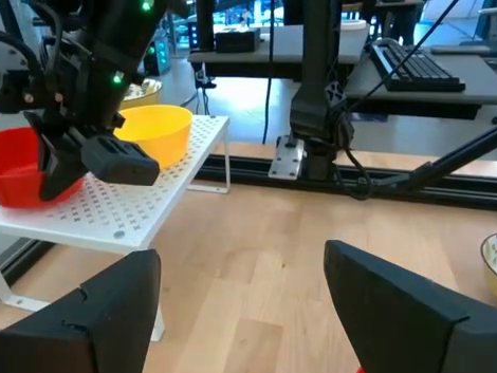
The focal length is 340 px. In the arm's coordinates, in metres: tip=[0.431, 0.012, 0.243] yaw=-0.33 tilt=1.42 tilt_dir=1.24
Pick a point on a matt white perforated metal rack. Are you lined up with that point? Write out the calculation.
Matt white perforated metal rack: pixel (126, 201)
Where the gripper would land if lowered straight down: below the image
Error right in the image ~ -0.097 m
Error up in the image ~ 0.213 m
Image right, in the arm's axes = (cos(yaw), sin(yaw)) = (cos(-0.33), sin(-0.33)) = (0.946, -0.324)
Image up, in the arm's axes = (-sin(yaw), cos(yaw)) = (0.324, 0.946)
Move = error right * image right + error up * image up = -0.097 * (0.946, -0.324) + 0.213 * (0.324, 0.946) = (-0.023, 0.233) m
Goal = tip + move = (0.431, 0.012) + (-0.023, 0.233) = (0.408, 0.245) m
Length of the move = sqrt((-0.023)**2 + 0.233**2) = 0.234 m
Lined up (within 0.02 m)? 0.234 >= 0.02, so no
